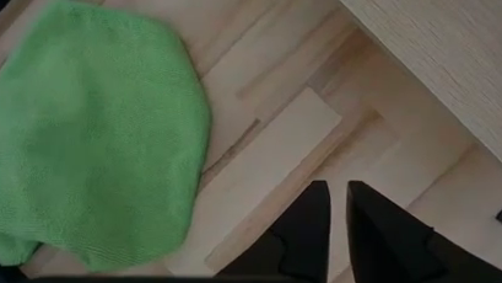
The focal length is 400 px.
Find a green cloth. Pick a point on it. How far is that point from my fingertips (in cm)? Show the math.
Where the fingertips would meet: at (340, 203), depth ≈ 11.0 cm
Green cloth: at (70, 175), depth ≈ 31.4 cm
Forward = object depth - fingertip depth = 31.4 - 11.0 = 20.4 cm
Right of the fingertips ≈ -19.6 cm
Down from the fingertips ≈ 1.4 cm
Total distance = √(forward² + right² + down²) = √(20.4² + (-19.6)² + 1.4²) = 28.3 cm
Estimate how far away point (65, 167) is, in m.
0.315
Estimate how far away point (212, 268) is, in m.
0.349
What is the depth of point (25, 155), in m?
0.306
